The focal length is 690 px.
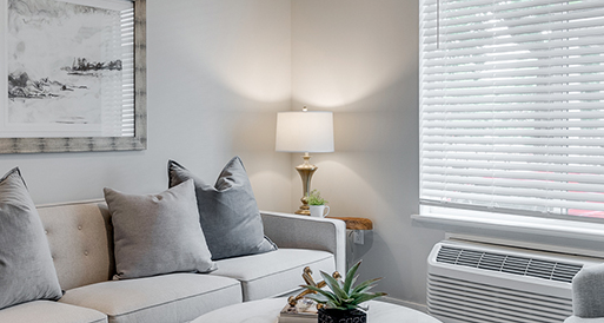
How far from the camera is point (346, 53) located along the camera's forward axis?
170 inches

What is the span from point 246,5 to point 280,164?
3.33 feet

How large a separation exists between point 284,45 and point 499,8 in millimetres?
1448

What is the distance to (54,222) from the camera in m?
2.98

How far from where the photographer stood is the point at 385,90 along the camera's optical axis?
4.14 metres

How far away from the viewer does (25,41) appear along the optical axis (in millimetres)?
3127

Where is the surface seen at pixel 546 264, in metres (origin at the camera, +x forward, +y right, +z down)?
(3.29, 1.17, 0.50)

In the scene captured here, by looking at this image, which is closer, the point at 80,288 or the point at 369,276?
the point at 80,288

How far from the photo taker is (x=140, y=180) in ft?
12.0

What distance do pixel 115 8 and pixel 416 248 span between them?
209 cm

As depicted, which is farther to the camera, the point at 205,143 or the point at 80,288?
the point at 205,143

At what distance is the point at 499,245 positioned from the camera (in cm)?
358

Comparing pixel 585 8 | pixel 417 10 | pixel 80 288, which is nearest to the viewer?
pixel 80 288

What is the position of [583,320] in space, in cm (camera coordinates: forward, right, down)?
(254, 104, 59)

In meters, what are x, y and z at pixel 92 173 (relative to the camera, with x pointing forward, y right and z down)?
(3.44, -1.05, 0.06)

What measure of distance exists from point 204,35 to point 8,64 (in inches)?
48.9

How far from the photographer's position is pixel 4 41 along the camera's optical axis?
3.04 metres

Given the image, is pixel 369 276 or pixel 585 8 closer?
pixel 585 8

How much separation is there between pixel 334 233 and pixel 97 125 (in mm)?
1339

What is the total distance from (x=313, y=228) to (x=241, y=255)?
1.50 feet

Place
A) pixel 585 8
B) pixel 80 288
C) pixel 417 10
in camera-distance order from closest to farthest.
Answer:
pixel 80 288
pixel 585 8
pixel 417 10

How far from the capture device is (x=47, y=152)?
10.6ft

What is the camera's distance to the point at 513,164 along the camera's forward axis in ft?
11.9
